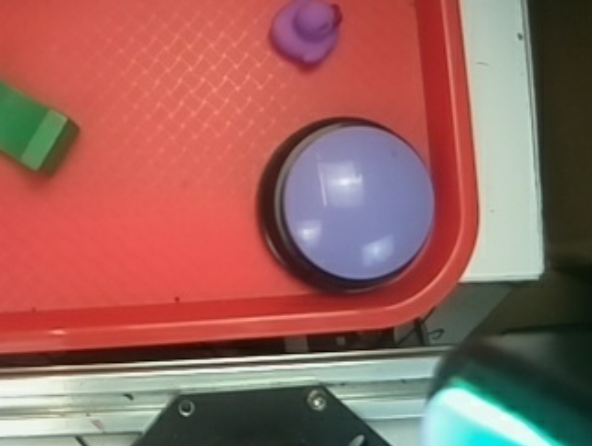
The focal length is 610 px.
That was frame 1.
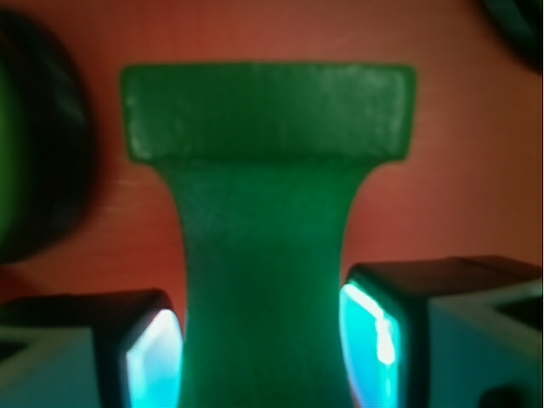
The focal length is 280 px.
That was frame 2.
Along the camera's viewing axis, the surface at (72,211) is 10.0cm out.
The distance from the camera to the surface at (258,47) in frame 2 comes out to 9.1cm.
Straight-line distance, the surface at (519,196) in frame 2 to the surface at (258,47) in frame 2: 12.3cm.
